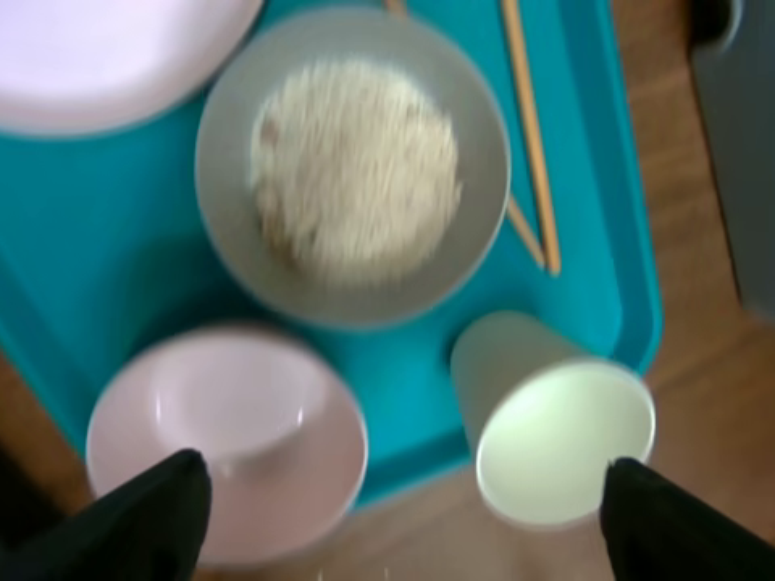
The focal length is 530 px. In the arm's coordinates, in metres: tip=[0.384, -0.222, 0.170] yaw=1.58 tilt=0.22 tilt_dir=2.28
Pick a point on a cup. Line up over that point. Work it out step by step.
Cup: at (556, 404)
Spot straight below the gripper: (351, 262)
Offset right in the image ≈ 0.075 m
Offset up in the image ≈ -0.042 m
Image right, in the arm's axes = (cos(yaw), sin(yaw)) = (cos(1.58), sin(1.58)) = (-0.009, 1.000)
Image up, in the arm's axes = (-sin(yaw), cos(yaw)) = (-1.000, -0.009)
Move = offset right × image right + offset up × image up = 0.075 × (-0.009, 1.000) + (-0.042) × (-1.000, -0.009) = (0.041, 0.075) m
Goal = tip + move = (0.384, -0.222) + (0.041, 0.075) = (0.425, -0.147) m
Distance to move = √(0.041² + 0.075²) = 0.085 m
Already lined up (within 0.02 m)? 0.085 ≥ 0.02, so no
